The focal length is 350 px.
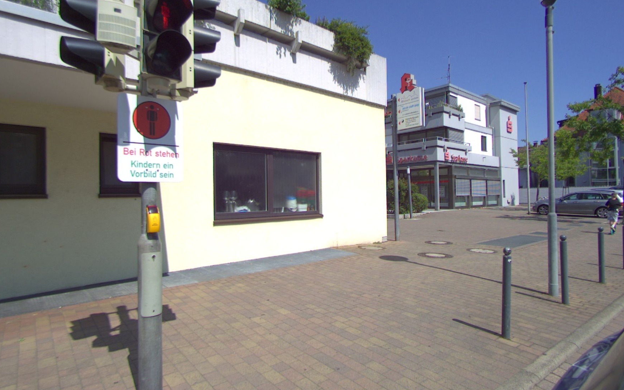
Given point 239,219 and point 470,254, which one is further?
point 470,254

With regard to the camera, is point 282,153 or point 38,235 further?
point 282,153

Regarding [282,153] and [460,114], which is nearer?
[282,153]

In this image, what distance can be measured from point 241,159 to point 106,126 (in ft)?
8.43

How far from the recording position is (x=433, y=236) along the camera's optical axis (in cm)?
1178

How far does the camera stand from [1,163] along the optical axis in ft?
15.6

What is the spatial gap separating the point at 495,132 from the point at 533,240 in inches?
1001

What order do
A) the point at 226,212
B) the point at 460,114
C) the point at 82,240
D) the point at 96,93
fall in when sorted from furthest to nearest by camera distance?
the point at 460,114 > the point at 226,212 > the point at 82,240 > the point at 96,93

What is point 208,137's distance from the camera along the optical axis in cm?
679

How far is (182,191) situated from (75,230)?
1.79 m

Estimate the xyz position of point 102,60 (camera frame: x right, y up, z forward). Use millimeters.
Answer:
(-1376, 852, 2263)

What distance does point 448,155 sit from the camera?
26.1m

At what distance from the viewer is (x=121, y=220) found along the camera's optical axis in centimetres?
573

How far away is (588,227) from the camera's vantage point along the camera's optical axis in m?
14.9

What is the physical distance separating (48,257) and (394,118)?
906cm

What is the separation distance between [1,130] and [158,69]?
13.5ft

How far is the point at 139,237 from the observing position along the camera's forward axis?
19.3ft

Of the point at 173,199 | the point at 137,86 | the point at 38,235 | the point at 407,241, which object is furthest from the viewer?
the point at 407,241

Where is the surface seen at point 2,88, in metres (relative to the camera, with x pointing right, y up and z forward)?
(-3.96, 1.30, 4.36)

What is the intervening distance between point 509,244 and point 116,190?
380 inches

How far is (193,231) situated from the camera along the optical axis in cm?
654

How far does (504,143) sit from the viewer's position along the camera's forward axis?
1298 inches

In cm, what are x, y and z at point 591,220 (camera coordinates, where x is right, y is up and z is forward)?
(1383, -122, 1808)
